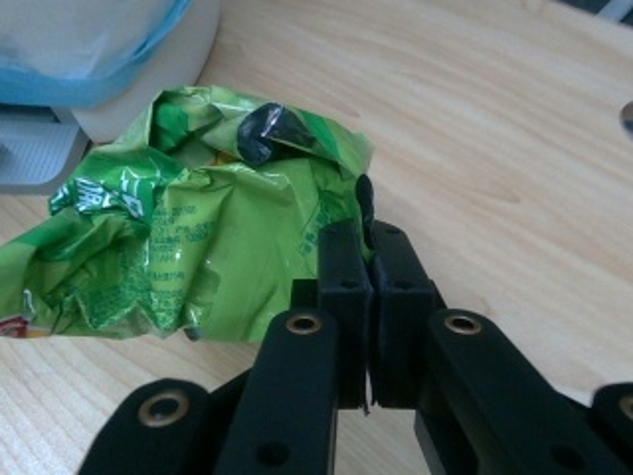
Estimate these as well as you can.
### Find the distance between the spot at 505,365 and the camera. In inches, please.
2.4 in

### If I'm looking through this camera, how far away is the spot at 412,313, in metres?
0.078 m

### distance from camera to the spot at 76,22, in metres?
0.171 m

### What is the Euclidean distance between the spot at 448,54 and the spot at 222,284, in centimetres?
24.1 cm

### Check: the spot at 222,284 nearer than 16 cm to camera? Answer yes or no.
Yes

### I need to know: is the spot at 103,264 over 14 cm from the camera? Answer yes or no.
No

